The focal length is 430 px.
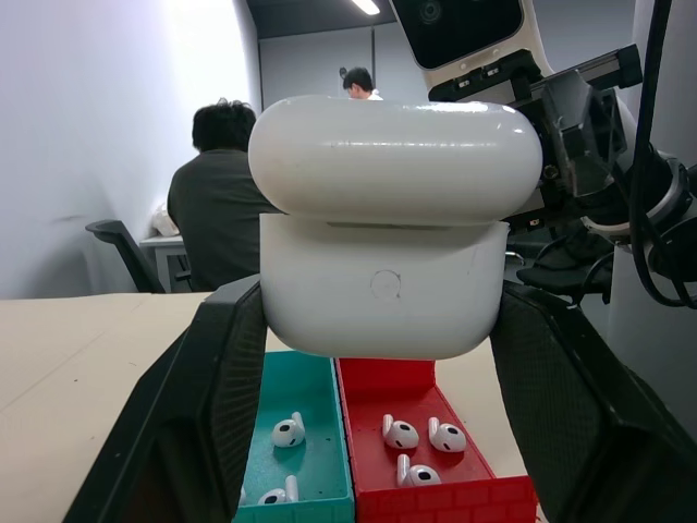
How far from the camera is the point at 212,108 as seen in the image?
1.23 m

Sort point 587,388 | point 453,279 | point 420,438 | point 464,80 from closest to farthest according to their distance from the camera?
point 587,388 < point 453,279 < point 464,80 < point 420,438

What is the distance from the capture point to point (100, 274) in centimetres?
109.8

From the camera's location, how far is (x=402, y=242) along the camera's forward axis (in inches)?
3.34

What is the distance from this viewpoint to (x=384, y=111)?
75 mm

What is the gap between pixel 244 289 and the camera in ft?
0.30

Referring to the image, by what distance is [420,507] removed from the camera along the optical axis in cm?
18.6

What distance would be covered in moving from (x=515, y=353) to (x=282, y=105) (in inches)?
2.58

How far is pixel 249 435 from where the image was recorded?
78 mm

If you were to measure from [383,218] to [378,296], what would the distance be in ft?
0.06

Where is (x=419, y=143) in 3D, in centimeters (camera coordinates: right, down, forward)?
(1.2, -2.0, 7.2)

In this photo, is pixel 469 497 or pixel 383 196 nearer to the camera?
pixel 383 196

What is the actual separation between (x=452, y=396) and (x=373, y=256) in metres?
0.29

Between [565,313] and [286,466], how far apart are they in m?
0.23

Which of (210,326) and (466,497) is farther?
(466,497)

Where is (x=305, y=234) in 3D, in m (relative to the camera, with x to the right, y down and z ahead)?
(-0.008, -0.005, 0.086)

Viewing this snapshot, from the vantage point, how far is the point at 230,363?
6.9 cm

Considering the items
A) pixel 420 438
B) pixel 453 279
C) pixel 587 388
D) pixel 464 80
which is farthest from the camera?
pixel 420 438

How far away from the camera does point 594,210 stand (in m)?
0.23

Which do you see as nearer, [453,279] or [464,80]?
[453,279]

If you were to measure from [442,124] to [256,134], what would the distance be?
0.03 metres

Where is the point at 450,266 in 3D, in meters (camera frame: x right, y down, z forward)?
(0.020, 0.001, 0.084)

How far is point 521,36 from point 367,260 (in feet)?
0.43
